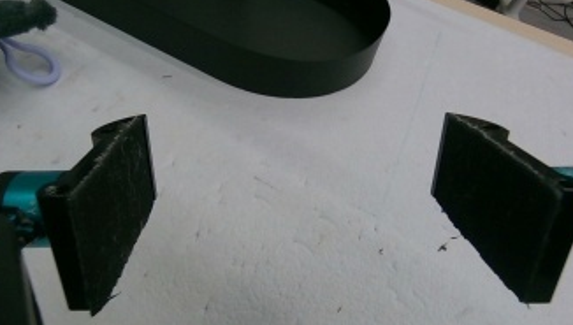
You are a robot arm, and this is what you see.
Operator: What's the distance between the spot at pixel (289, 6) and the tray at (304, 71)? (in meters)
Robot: 0.110 m
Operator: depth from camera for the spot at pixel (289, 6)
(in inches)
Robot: 12.0 in
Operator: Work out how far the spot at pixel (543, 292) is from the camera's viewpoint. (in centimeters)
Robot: 8.1 cm
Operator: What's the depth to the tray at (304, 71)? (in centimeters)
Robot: 22.4 cm
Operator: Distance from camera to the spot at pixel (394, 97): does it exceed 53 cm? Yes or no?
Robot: no
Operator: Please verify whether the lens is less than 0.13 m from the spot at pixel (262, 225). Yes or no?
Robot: no
